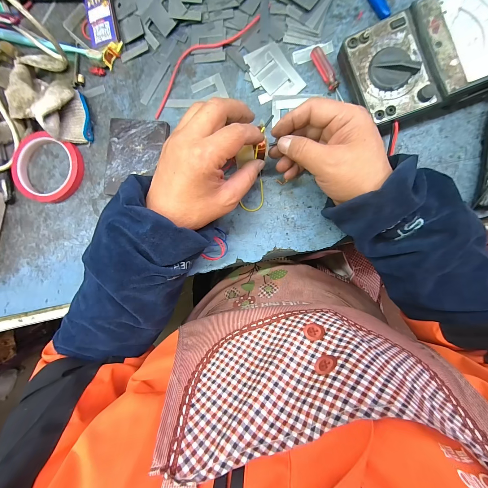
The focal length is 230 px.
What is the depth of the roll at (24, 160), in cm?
32.6
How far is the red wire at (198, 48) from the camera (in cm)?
31.0
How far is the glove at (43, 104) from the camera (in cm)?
31.1
